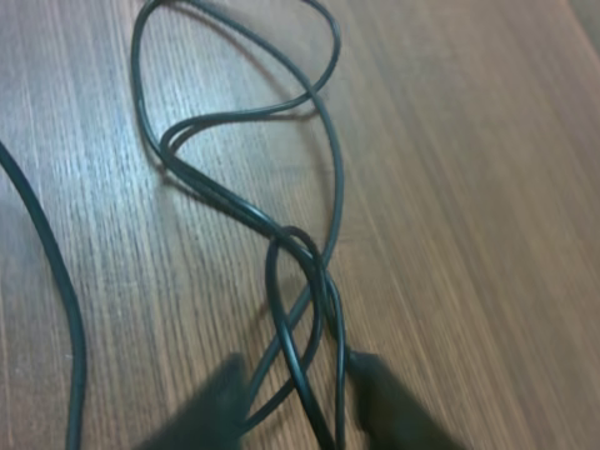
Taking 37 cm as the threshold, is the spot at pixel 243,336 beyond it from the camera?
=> No.
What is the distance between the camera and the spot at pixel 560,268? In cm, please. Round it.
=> Approximately 23 cm.
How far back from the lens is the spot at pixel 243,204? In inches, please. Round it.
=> Approximately 7 in.
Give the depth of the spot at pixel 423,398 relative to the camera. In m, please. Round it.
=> Approximately 0.17 m.
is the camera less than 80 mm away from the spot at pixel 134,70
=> No.
